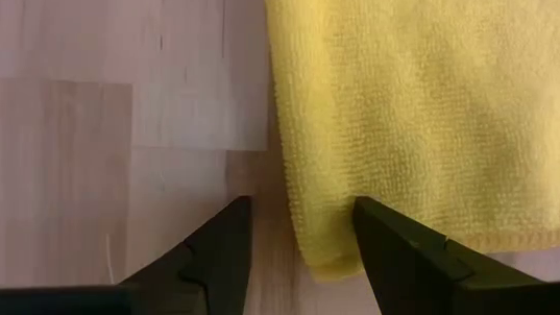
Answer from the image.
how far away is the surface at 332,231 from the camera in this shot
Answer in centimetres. 10.6 cm.
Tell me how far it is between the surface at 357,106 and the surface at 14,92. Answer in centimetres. 10.7 cm.
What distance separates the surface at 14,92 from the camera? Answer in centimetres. 10.4 cm.
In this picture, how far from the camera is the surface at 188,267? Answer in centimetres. 6.2 cm.
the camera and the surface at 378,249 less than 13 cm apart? Yes.
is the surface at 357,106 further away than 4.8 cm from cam Yes.
